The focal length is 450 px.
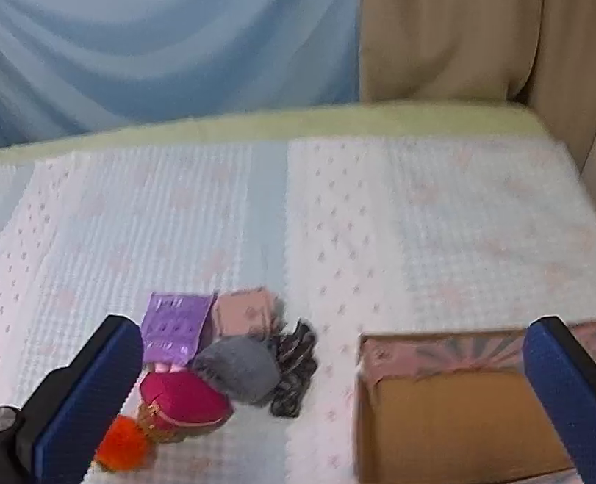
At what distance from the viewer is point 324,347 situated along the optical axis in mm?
539

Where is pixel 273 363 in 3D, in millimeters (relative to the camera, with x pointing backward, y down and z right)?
(-485, 134, -28)

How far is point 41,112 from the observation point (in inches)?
40.57

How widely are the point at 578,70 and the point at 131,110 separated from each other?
1.022 m

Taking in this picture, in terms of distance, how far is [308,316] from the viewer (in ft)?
1.866

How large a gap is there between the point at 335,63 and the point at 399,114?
0.815 feet

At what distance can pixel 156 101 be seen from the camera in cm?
102.9

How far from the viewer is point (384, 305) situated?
0.566m

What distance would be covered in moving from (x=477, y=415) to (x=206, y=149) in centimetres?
61.6

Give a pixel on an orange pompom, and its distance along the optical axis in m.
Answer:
(122, 448), 0.434 m

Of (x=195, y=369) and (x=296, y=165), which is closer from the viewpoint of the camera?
(x=195, y=369)

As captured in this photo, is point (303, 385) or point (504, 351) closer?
point (504, 351)

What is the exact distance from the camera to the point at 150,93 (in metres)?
1.011

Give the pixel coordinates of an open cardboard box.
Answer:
(462, 426)

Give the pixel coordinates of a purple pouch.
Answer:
(176, 327)

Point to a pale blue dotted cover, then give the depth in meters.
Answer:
(440,221), 0.640 meters

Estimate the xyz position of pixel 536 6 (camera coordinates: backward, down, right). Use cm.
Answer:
(-65.5, -41.9, 43.0)

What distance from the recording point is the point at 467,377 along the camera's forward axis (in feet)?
1.570

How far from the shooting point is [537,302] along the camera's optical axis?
20.98 inches

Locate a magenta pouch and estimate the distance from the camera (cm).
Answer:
[181,404], 44.3 cm

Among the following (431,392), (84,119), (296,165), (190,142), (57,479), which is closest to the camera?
(57,479)

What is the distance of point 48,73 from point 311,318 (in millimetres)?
900

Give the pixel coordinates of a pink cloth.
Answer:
(245,313)
